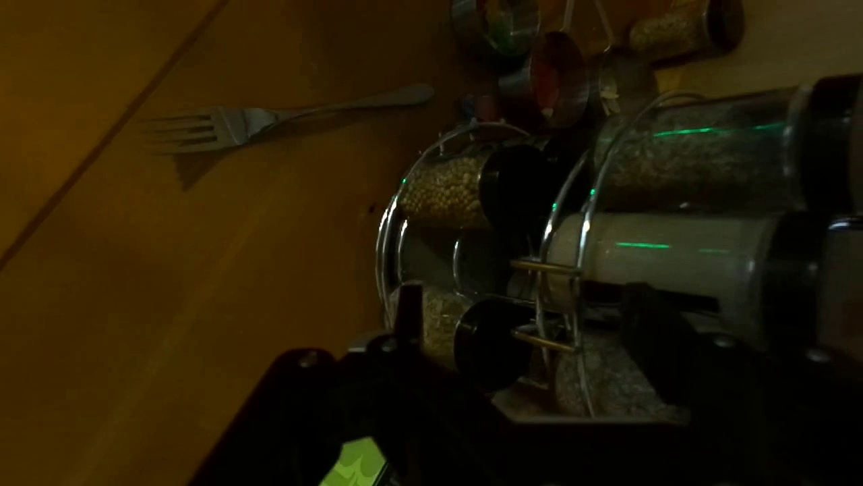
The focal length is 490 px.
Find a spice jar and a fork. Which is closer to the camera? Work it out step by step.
Spice jar: at (696, 31), depth ≈ 43.7 cm
Fork: at (214, 127), depth ≈ 25.8 cm
Depths: 25.8 < 43.7
Answer: fork
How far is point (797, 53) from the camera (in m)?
0.42
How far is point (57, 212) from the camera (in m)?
0.22
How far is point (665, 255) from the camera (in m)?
0.18
